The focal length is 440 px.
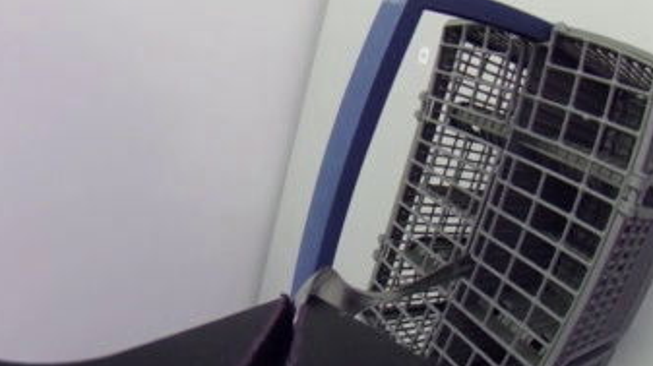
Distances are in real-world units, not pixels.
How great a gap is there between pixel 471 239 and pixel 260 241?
594 mm

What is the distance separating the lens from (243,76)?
663 millimetres

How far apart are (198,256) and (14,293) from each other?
349 millimetres

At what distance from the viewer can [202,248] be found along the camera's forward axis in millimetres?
738

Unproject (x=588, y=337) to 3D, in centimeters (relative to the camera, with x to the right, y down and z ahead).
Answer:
(14.2, 8.3, 19.6)

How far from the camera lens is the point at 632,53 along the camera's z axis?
0.148m

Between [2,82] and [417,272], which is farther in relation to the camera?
[2,82]

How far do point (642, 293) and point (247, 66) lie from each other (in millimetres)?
600

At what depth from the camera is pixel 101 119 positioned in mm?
589

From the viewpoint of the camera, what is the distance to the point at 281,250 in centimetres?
72.9

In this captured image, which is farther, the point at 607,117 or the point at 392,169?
the point at 392,169

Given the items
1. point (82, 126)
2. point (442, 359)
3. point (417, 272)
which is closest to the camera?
point (442, 359)

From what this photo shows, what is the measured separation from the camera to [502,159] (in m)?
0.209

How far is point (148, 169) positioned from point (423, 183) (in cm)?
51.1

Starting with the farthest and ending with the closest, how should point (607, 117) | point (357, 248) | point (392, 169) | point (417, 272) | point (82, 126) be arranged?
point (82, 126) > point (357, 248) > point (392, 169) > point (417, 272) > point (607, 117)

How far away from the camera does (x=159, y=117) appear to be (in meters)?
0.627

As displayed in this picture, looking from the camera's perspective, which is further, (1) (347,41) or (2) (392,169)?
(1) (347,41)

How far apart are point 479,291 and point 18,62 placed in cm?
63.6

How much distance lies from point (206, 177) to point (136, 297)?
0.258 meters

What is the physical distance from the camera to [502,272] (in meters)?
0.209

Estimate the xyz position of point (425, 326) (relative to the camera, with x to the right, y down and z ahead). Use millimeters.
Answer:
(61, 88, 255)

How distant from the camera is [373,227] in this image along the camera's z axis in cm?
51.1

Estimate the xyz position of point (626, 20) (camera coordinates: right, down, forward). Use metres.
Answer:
(0.219, -0.119, 0.249)
